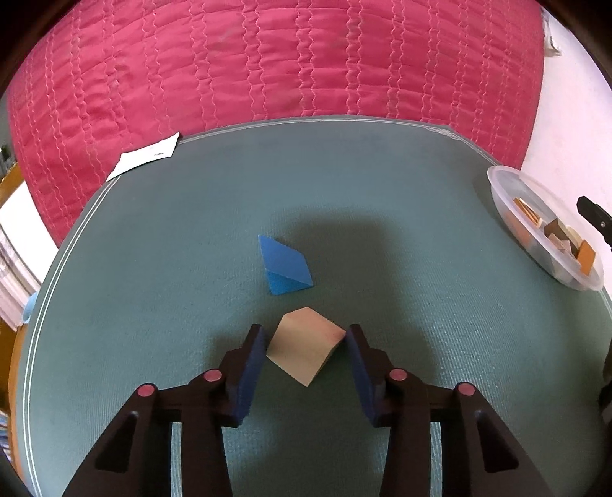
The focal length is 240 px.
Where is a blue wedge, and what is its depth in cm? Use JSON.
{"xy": [285, 268], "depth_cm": 14.0}
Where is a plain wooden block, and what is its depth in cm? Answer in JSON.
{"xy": [304, 350], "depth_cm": 11.1}
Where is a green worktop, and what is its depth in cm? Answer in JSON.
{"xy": [153, 306], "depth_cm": 14.0}
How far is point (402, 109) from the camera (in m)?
0.426
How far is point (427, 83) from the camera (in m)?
0.373
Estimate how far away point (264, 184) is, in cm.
23.2
